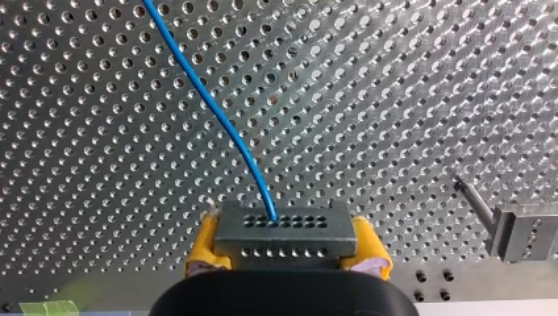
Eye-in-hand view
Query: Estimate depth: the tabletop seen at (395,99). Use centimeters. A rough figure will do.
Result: 35 cm.
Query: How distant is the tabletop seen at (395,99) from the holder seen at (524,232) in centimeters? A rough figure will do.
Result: 14 cm.
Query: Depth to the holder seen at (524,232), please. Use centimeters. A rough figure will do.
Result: 27 cm.
